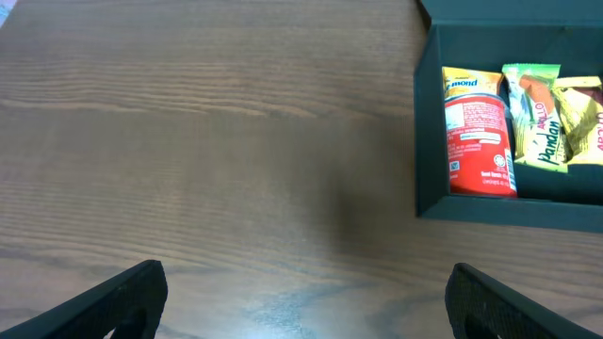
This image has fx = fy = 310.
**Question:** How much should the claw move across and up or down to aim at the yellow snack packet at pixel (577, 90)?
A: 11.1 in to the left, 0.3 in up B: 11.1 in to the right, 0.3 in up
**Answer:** B: 11.1 in to the right, 0.3 in up

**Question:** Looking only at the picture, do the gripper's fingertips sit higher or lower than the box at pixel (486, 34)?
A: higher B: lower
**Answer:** B: lower

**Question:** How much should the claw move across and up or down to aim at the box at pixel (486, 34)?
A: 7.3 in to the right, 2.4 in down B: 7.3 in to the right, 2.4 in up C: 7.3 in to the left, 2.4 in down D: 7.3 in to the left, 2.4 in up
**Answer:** B: 7.3 in to the right, 2.4 in up

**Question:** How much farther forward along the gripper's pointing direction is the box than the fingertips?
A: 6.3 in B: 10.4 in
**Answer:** B: 10.4 in

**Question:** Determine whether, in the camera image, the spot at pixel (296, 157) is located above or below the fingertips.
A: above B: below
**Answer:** A: above

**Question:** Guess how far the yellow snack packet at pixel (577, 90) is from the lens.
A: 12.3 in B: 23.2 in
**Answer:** A: 12.3 in

